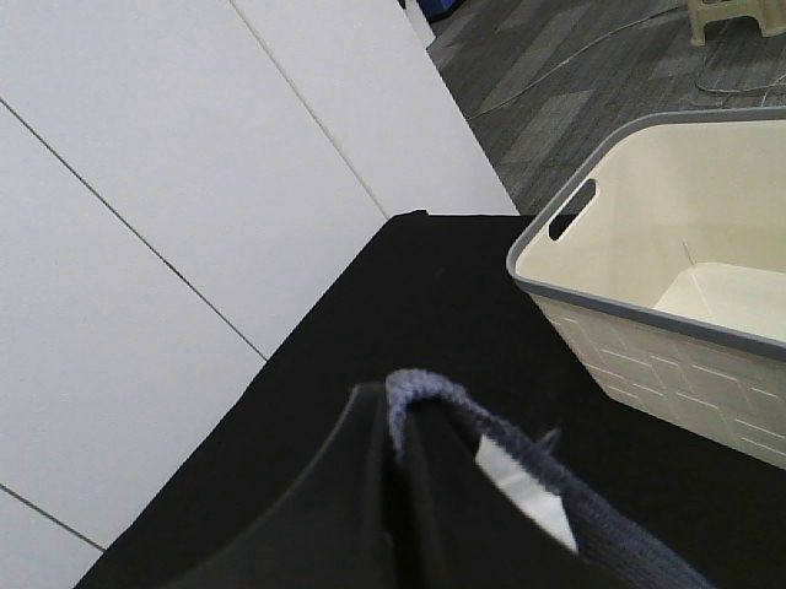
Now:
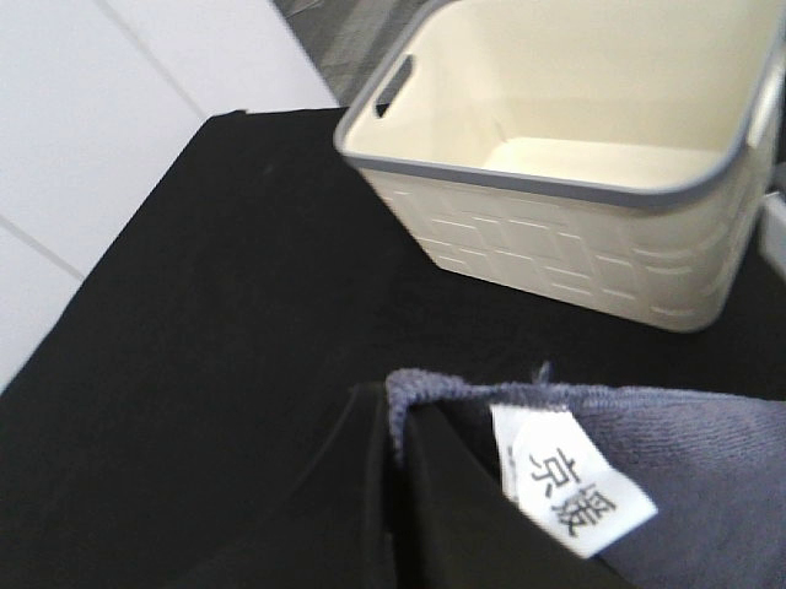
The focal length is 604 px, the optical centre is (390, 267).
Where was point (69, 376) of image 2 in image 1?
[244, 447]
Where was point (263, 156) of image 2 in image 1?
[437, 257]
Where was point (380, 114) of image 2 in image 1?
[555, 237]
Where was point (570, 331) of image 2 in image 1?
[762, 498]
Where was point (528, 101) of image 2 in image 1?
[722, 228]
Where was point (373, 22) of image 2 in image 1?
[558, 123]
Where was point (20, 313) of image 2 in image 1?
[213, 382]
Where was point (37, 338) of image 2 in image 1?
[223, 406]
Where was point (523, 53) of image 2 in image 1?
[718, 181]
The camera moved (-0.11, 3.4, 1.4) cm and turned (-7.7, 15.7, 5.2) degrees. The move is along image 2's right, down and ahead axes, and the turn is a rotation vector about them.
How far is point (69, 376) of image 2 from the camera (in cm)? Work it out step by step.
Match in image 1: (244, 447)
Lens distortion: small
Without the rotation = (244, 447) rotated by (7.7, -15.7, -5.2) degrees = (75, 397)
Disparity in y = 397 − 376 = 21 px
Pixels from centre = 397 − 267 = 130 px
Depth = (focal length × move down − pixels from centre × move ahead) ÷ disparity = (604 × 3.4 − 130 × 1.4) ÷ 21 = (2053.6 − 182) ÷ 21 = 1871.6 ÷ 21 = 89.1 cm
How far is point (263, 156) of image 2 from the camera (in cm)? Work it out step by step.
Match in image 1: (437, 257)
Lens distortion: small
Without the rotation = (437, 257) rotated by (7.7, -15.7, -5.2) degrees = (264, 177)
Disparity in y = 177 − 156 = 21 px
Pixels from centre = 177 − 267 = -90 px
Depth = (focal length × move down − pixels from centre × move ahead) ÷ disparity = (604 × 3.4 − (-90) × 1.4) ÷ 21 = (2053.6 − (-126)) ÷ 21 = 2179.6 ÷ 21 = 103.8 cm
